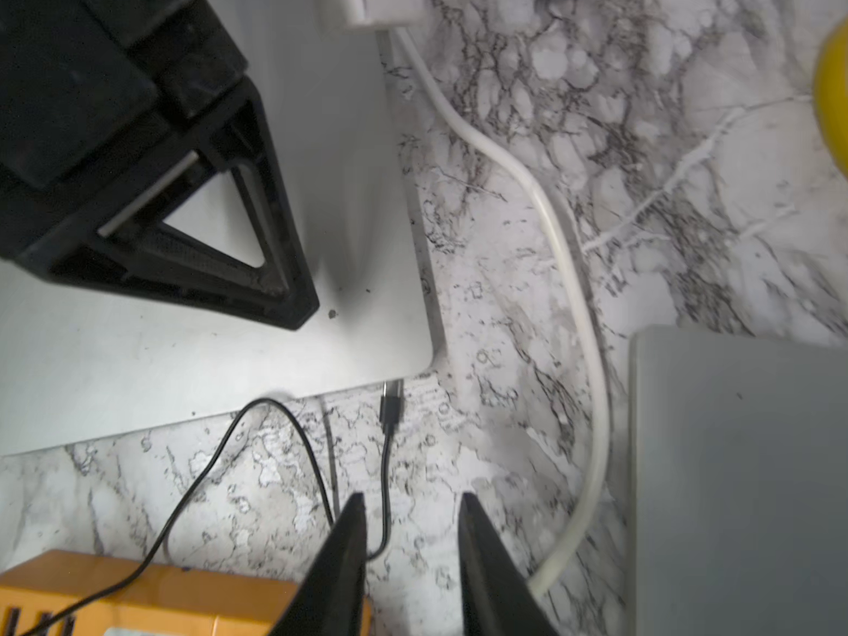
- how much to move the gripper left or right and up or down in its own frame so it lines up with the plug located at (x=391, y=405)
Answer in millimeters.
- 12 millimeters left, 29 millimeters down
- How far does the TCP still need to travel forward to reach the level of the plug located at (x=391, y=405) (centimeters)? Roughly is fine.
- about 8 centimeters
